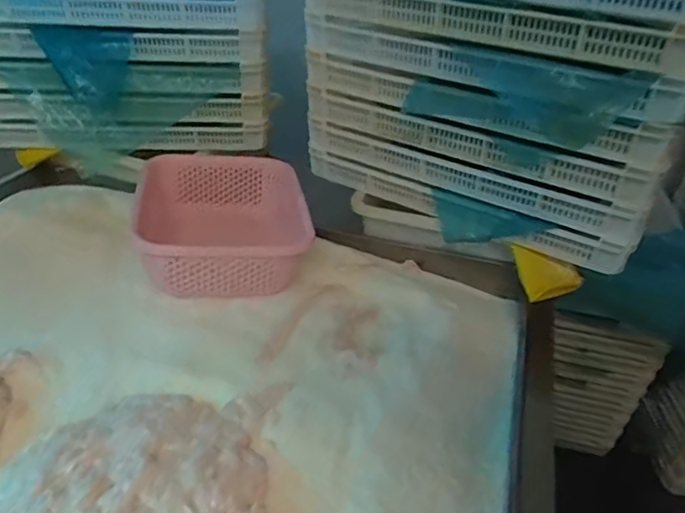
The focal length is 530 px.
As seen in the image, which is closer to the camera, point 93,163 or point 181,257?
point 181,257

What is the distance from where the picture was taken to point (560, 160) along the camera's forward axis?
2.438 ft

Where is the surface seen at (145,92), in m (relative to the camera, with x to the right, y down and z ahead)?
(-0.382, -0.318, 1.026)

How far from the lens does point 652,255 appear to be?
1233 millimetres

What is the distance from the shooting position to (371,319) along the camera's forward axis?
2.500 feet

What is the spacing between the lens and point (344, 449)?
1.951ft

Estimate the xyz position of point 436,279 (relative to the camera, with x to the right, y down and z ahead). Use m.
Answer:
(0.167, 0.041, 0.939)

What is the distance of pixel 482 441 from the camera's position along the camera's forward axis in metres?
0.651

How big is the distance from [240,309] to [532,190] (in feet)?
1.526

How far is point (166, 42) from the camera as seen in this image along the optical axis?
3.213ft

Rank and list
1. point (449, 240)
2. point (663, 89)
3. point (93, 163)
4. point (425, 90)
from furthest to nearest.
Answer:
point (93, 163) → point (449, 240) → point (425, 90) → point (663, 89)

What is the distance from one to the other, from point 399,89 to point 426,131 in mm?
80

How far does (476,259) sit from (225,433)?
1.767 ft

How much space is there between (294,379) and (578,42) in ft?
1.823

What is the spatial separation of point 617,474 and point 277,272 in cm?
155.7

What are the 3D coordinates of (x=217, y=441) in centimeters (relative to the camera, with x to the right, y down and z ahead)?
(-13.3, 19.7, 56.3)

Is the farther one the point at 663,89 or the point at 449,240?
the point at 449,240

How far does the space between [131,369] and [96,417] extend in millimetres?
79

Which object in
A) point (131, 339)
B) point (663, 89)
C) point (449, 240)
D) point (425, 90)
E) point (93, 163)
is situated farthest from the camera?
point (93, 163)

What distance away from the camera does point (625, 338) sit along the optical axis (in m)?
1.383

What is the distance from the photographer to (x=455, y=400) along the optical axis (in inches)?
26.81

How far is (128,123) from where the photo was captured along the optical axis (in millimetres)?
1040
